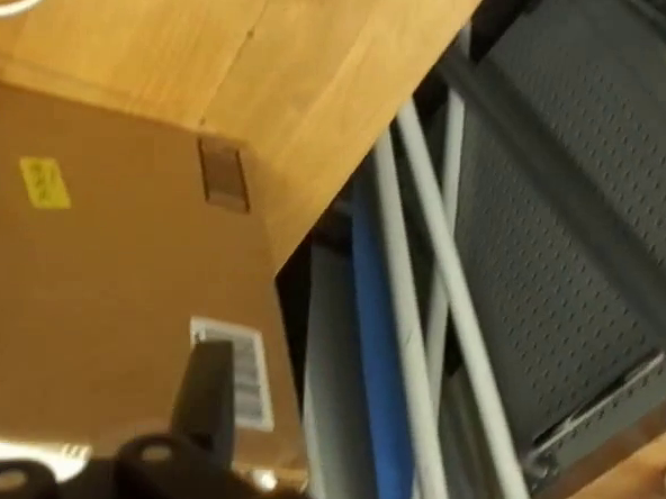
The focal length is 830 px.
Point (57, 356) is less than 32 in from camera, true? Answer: Yep.
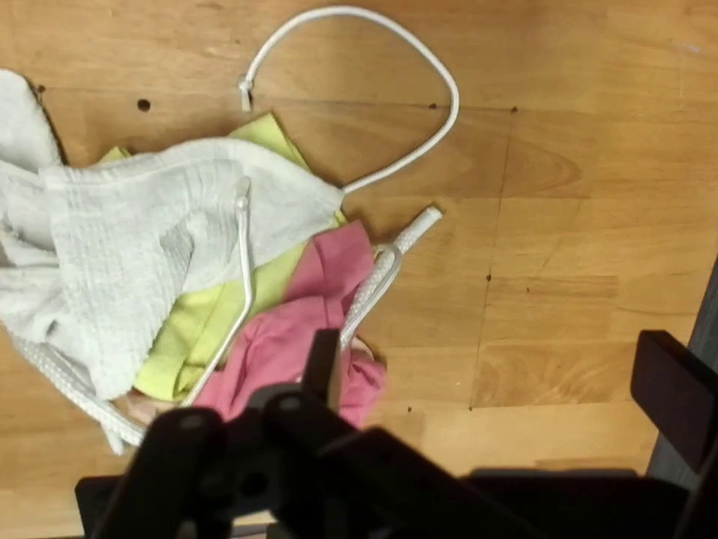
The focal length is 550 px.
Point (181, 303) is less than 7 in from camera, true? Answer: Nope.
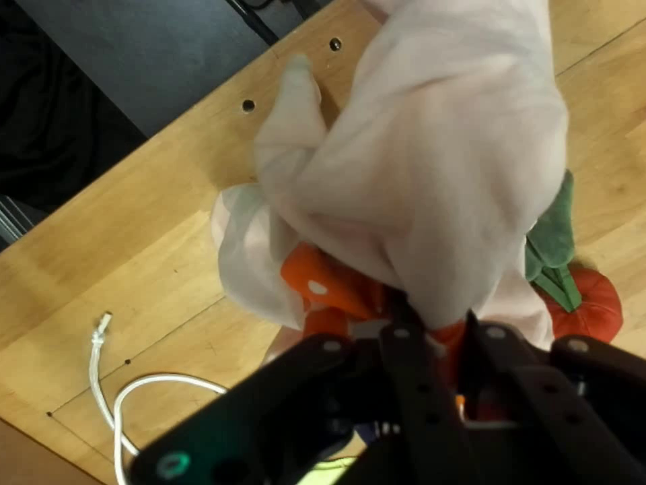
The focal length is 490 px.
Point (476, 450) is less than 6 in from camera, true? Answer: Yep.
